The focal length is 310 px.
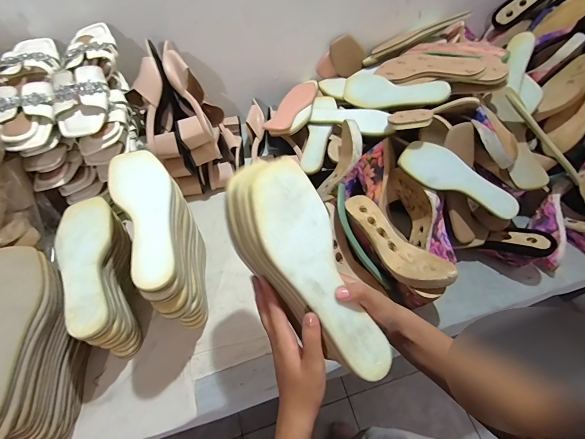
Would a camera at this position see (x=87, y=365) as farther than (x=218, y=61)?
No

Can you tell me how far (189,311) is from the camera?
0.462 meters

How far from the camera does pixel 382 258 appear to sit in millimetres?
566

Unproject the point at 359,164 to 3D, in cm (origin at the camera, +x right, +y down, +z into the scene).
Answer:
(14.6, -11.9, 67.5)

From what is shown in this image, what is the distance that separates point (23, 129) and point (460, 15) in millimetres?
933

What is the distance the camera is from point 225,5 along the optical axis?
2.214 ft

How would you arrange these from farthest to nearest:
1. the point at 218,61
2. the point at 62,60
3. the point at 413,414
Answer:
1. the point at 413,414
2. the point at 218,61
3. the point at 62,60

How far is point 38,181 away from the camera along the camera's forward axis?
0.588 metres

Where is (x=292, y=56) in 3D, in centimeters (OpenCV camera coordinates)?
(0.2, -41.3, 79.1)

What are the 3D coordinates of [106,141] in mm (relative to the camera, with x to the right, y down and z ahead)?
(-320, -133, 538)

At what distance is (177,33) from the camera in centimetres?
70.3

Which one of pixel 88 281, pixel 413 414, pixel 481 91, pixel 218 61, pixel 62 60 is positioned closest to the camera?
pixel 88 281

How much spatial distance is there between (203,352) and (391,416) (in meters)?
0.861

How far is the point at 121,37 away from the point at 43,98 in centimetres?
22.1

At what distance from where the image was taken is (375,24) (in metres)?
0.808

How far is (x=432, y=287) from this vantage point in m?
0.520

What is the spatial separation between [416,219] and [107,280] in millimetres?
578

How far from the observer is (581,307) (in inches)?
46.29

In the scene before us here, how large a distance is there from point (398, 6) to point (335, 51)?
0.184 m

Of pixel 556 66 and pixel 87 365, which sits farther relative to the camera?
pixel 556 66

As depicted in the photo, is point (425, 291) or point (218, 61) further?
point (218, 61)

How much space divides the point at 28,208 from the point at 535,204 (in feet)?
3.483

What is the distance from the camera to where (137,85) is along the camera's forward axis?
1.980 ft
